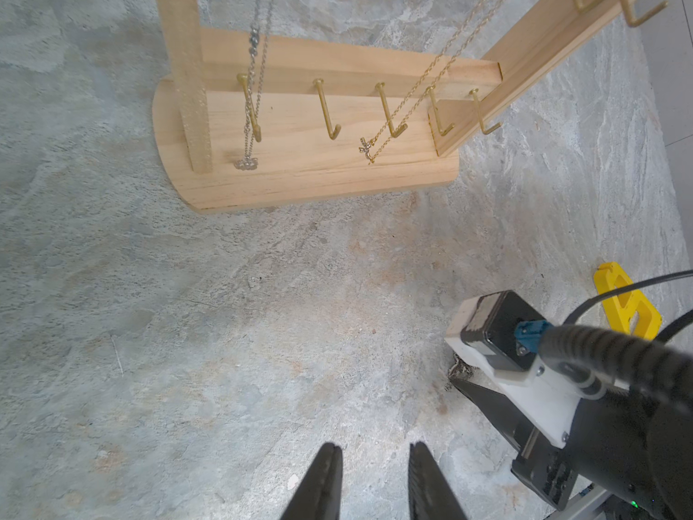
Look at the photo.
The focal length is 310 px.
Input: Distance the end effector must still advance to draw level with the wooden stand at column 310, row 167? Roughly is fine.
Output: 7in
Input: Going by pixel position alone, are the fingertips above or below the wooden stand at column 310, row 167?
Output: below
